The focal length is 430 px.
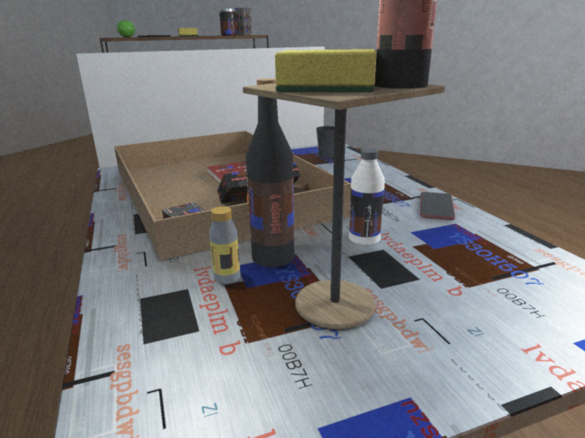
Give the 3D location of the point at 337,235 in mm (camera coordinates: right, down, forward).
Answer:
(60, 22, 569)

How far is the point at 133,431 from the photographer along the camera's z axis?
0.428m

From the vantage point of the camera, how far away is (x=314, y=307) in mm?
603

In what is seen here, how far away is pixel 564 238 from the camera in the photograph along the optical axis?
2.226 m

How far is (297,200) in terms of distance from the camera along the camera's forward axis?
838mm

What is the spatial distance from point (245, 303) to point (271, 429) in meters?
0.224

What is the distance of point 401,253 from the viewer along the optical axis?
0.761 m

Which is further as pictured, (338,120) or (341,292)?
(341,292)

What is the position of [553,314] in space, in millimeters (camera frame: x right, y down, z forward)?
(363, 134, 592)

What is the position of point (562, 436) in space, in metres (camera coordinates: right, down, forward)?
(0.729, 0.587, 1.150)

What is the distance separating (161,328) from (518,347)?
463mm

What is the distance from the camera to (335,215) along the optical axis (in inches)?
21.98

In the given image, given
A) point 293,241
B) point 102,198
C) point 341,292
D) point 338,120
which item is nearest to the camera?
point 338,120

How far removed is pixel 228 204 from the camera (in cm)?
98.1

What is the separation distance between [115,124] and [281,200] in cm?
97.6

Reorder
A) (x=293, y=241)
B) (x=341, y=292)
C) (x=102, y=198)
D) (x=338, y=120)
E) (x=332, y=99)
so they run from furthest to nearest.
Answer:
(x=102, y=198) → (x=293, y=241) → (x=341, y=292) → (x=338, y=120) → (x=332, y=99)

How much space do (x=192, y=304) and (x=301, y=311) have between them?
16.4 cm

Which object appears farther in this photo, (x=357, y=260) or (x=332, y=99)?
(x=357, y=260)

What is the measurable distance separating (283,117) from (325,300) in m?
1.117

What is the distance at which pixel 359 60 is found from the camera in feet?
1.416

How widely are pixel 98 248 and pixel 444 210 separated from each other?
27.69 inches

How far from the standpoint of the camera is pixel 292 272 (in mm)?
707

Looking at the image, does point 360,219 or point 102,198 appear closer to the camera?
point 360,219
